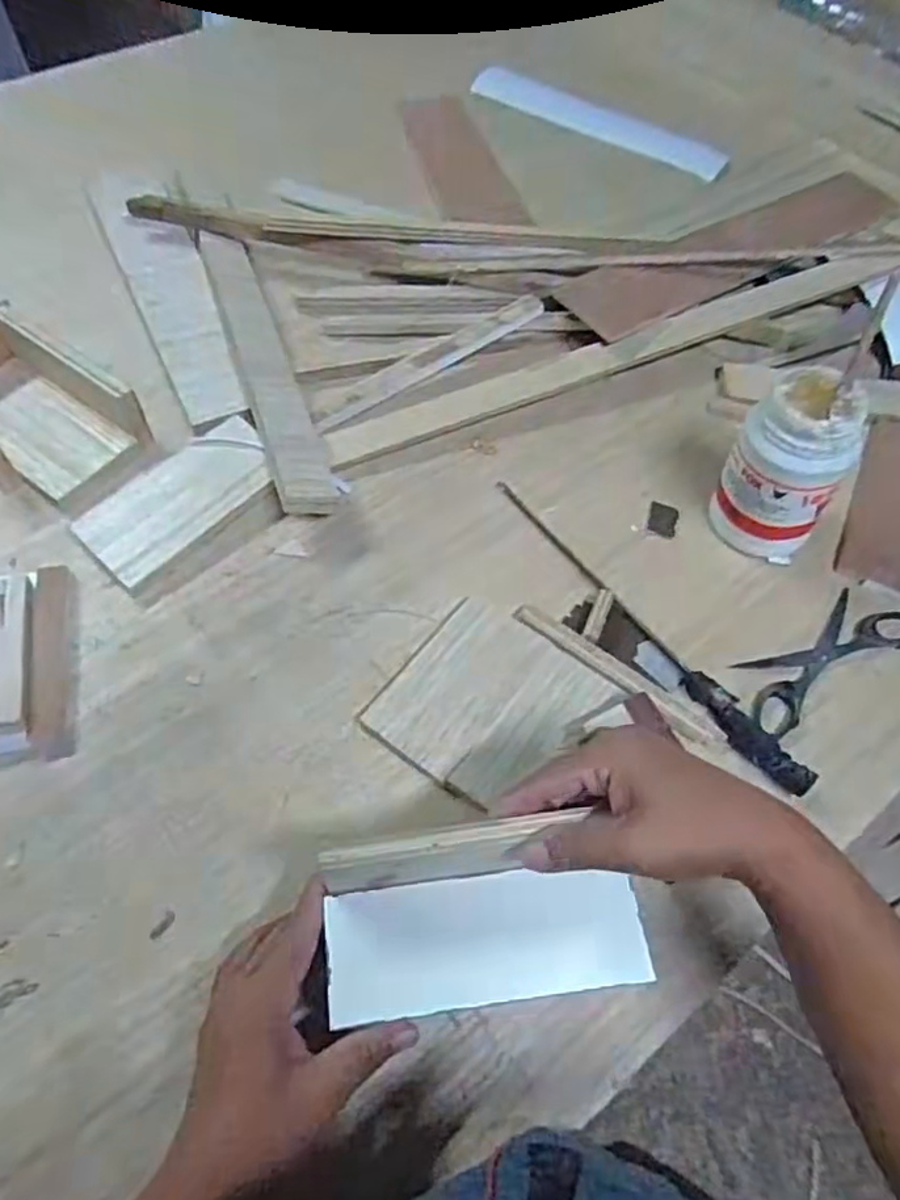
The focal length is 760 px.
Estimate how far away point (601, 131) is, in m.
0.93
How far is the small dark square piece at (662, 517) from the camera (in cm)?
61.4
